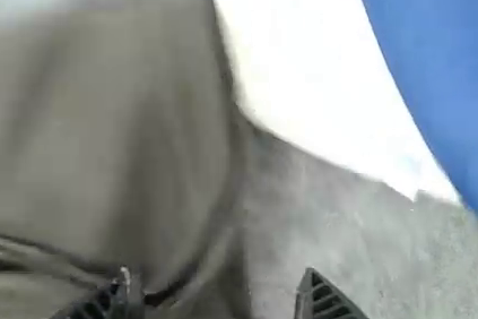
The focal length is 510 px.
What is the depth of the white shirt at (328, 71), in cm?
16.5
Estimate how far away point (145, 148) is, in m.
0.183
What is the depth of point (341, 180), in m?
0.193
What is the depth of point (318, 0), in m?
0.174
